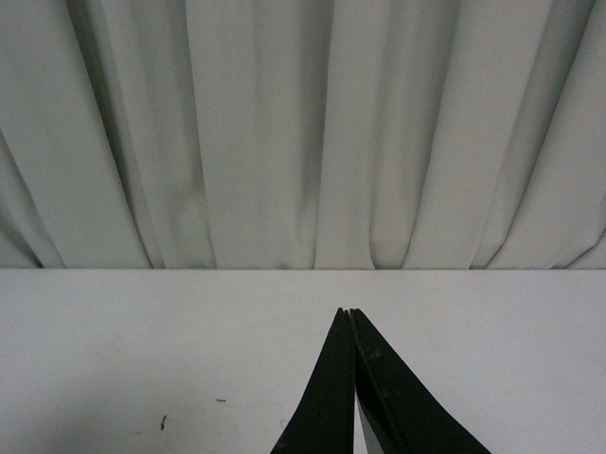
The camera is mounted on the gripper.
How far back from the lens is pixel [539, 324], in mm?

478

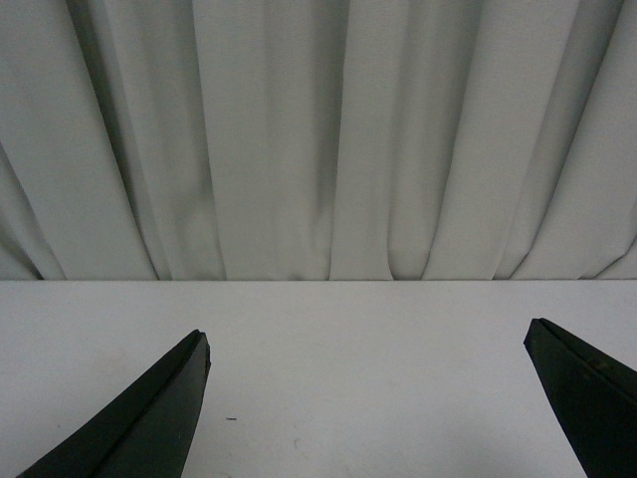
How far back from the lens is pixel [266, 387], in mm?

419

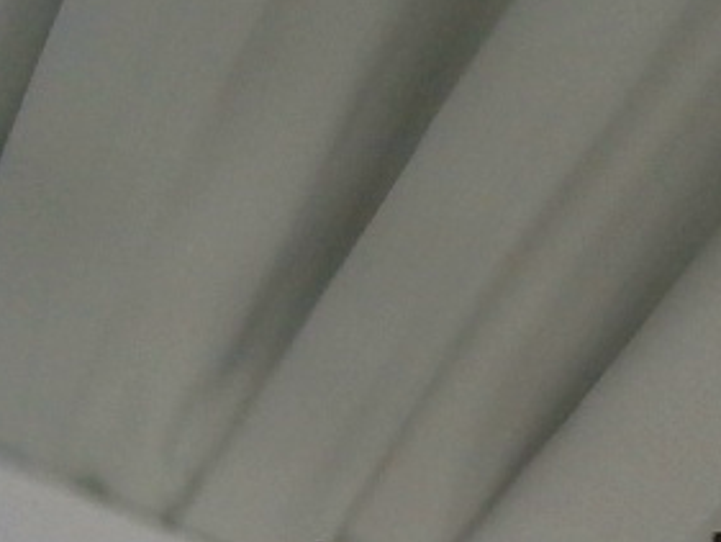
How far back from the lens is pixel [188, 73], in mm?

421

